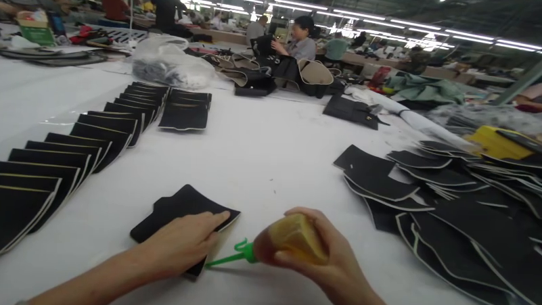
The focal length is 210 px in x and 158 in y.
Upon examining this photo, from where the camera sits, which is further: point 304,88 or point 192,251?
point 304,88

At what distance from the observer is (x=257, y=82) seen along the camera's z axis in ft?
3.108

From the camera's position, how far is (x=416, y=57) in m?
4.853

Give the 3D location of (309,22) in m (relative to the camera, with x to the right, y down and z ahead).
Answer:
(0.339, -1.488, 1.627)

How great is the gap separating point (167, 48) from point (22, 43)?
87.2 centimetres

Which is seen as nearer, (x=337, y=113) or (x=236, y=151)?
(x=236, y=151)

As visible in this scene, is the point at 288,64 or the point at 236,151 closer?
the point at 236,151

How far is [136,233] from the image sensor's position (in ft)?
0.971

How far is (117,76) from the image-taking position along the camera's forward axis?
0.786m

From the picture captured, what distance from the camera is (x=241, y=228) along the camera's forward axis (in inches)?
14.43

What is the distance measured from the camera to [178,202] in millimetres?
350

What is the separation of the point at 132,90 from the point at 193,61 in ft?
0.994

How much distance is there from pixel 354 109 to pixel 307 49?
130.3 cm

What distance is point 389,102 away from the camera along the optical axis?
1.203 m

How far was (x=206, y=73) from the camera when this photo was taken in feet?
2.581

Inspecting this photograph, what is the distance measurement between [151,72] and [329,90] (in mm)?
929

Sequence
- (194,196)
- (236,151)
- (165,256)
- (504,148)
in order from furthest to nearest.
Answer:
(504,148)
(236,151)
(194,196)
(165,256)

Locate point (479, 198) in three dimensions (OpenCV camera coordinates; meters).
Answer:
(0.453, 0.126, 0.558)

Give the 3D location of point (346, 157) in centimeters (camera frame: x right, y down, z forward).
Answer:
(20.2, 1.2, 61.9)

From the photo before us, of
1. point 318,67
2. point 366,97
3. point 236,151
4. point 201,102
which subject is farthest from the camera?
point 366,97

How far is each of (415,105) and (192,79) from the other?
1195mm

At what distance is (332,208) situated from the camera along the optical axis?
467 millimetres

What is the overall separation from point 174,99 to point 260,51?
153.5cm
